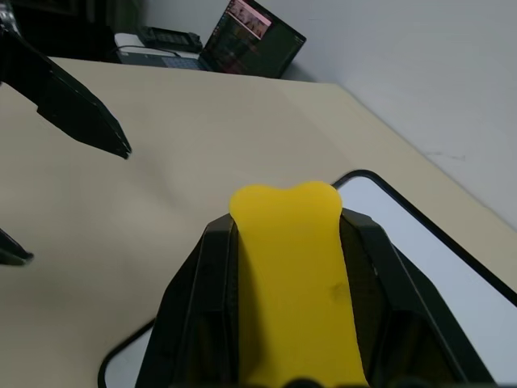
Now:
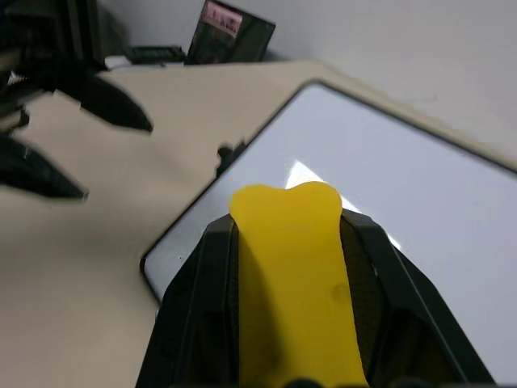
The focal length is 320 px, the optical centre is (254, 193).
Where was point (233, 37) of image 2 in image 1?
[258, 40]
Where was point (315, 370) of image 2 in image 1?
moved
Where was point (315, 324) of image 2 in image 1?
moved
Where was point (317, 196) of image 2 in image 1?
moved
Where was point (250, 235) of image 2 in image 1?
moved
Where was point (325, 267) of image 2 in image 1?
moved
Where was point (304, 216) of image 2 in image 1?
moved
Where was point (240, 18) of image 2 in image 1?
[269, 22]
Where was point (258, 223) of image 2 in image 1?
moved
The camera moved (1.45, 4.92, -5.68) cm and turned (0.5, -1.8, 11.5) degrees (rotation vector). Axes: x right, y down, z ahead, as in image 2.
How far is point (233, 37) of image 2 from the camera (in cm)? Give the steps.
Match in image 1: (258, 40)
Lens distortion: small
Corrected for the turn = (258, 40) rotated by (-0.5, 1.8, -11.5) degrees = (238, 45)
Shift in y = 45 - 37 = 8 px, too small to triangulate
Estimated depth ≈ 82.5 cm
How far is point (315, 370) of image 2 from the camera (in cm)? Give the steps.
Match in image 1: it moved, so can't triangulate
Estimated depth ≈ 7.7 cm
